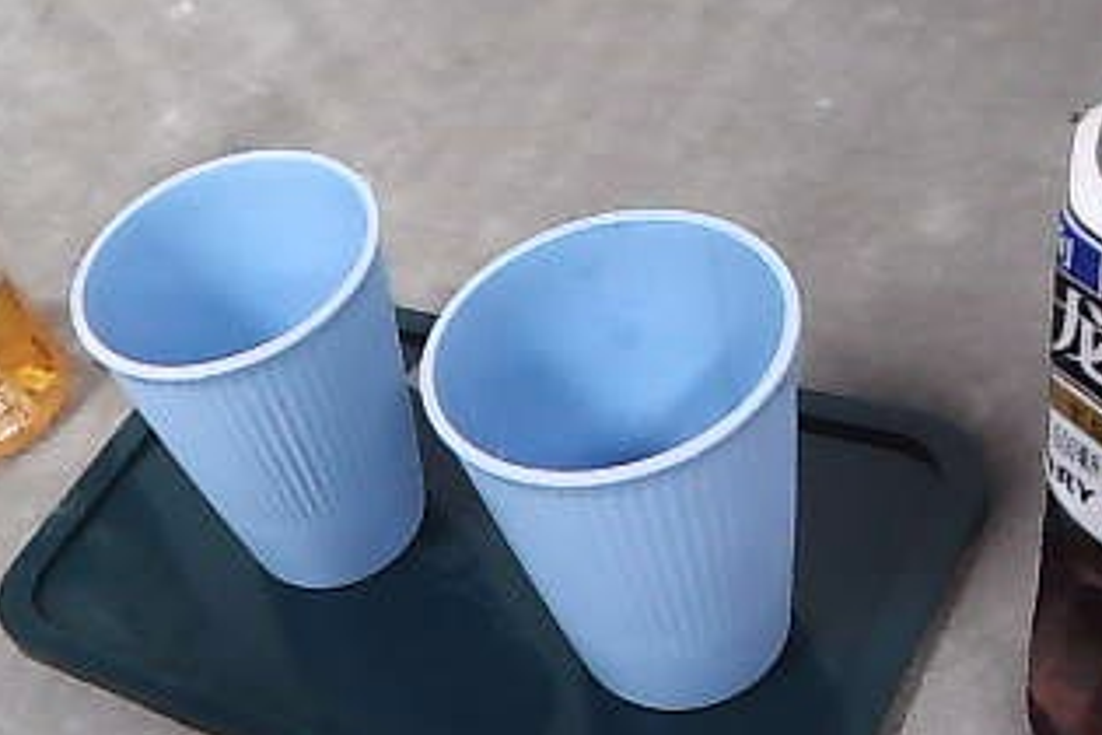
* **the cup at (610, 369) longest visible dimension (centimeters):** 11.7
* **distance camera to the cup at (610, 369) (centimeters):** 39.5
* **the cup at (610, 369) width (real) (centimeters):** 7.5
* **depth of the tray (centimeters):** 43.5
